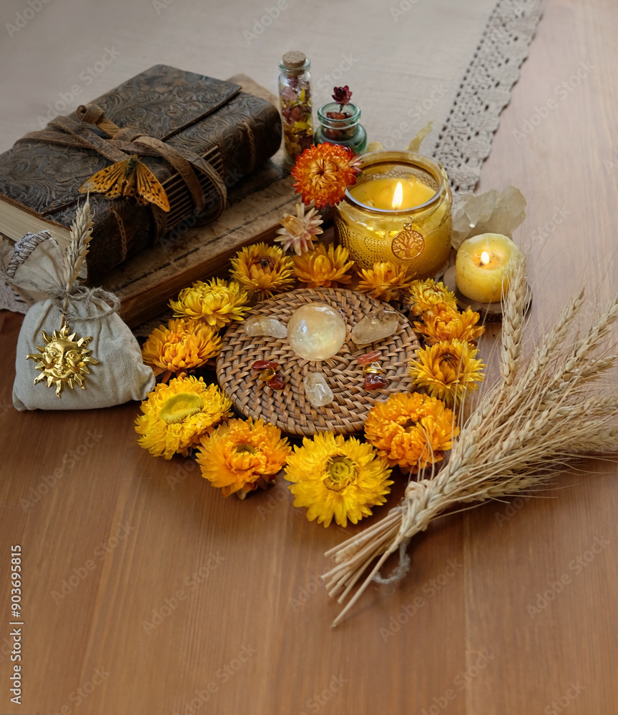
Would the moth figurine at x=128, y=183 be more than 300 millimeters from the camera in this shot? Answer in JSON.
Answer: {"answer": true}
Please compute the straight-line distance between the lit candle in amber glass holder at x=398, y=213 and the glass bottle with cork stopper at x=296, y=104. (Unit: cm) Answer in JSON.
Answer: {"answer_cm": 13.4}
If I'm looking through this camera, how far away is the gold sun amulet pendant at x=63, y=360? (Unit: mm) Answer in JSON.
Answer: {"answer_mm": 644}
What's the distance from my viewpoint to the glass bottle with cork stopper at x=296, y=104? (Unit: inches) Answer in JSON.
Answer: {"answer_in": 29.5}
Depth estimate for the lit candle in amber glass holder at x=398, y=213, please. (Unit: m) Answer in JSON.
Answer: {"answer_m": 0.669}
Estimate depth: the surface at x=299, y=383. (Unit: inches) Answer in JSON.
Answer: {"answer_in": 25.4}
